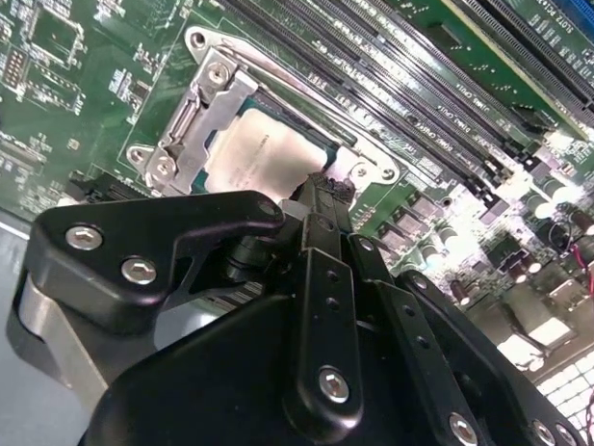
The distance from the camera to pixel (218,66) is 5 in.
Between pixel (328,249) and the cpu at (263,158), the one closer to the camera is pixel (328,249).
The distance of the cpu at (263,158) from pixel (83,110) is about 3 in.
